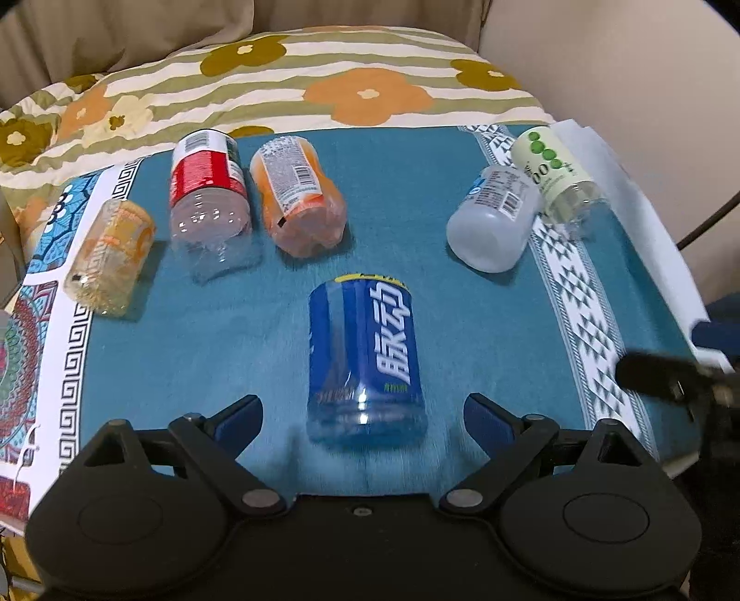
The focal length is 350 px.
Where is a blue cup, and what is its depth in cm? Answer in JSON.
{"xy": [366, 356], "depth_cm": 16.3}
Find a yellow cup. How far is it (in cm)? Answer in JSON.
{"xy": [109, 259], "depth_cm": 19.4}
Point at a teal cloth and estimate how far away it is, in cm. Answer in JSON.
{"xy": [222, 352], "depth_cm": 22.4}
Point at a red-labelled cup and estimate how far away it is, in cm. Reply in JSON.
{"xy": [208, 199], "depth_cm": 21.0}
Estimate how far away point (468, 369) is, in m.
0.228
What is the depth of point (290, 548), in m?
0.048
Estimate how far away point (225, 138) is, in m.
0.250
